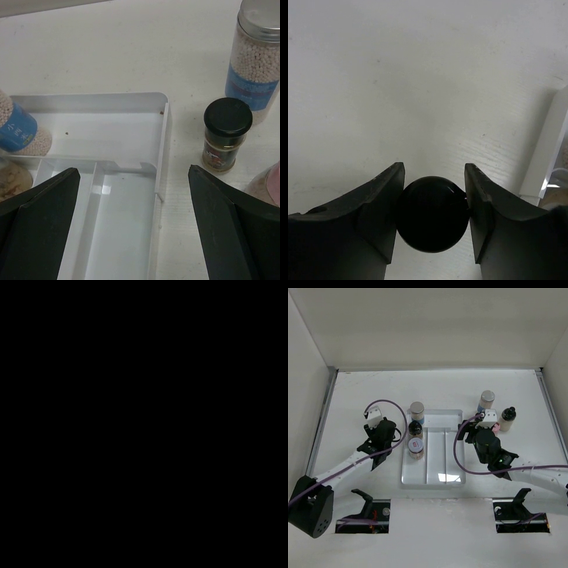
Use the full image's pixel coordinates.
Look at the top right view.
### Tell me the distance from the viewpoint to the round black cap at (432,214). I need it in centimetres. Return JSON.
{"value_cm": 11.7}

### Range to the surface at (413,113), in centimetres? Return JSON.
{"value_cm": 24.4}

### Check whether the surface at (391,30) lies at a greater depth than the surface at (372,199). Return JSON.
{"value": true}

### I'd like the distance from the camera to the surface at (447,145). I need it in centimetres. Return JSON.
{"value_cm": 23.8}

